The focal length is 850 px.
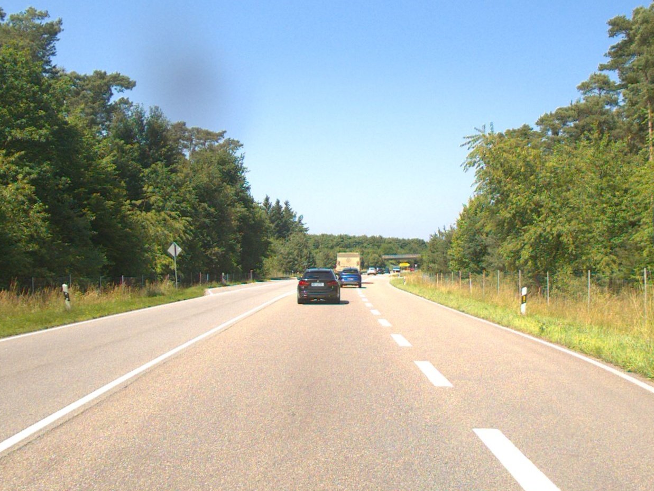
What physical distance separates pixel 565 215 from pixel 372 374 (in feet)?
97.5

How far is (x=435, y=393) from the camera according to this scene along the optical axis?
1033 cm

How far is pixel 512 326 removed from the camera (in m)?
22.7

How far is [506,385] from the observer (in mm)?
11068

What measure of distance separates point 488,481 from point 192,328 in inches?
621

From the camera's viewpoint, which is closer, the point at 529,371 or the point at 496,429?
the point at 496,429

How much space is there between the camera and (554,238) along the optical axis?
136 feet

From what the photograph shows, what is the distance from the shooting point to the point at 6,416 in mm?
8729

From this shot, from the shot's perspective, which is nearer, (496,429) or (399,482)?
(399,482)

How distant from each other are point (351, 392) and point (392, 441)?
2.90 meters

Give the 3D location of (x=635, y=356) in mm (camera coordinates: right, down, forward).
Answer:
(4817, 1654, 13183)

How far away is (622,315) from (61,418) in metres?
15.5

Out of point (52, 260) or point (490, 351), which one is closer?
point (490, 351)

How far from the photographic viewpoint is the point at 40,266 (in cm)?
3923

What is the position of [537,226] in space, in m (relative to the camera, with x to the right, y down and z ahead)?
(9.58, -0.82, 38.71)

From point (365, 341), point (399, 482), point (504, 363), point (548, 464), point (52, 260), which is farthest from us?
point (52, 260)

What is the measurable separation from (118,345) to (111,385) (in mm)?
5734

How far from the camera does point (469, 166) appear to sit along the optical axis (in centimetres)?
4028

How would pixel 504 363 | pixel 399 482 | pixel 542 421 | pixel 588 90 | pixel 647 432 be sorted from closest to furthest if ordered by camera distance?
pixel 399 482, pixel 647 432, pixel 542 421, pixel 504 363, pixel 588 90

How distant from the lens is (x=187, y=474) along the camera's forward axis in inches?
250

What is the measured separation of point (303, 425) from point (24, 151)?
3494cm

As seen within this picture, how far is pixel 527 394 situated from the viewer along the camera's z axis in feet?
33.9

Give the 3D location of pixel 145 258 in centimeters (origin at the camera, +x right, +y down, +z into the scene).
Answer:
(-1143, 78, 5381)
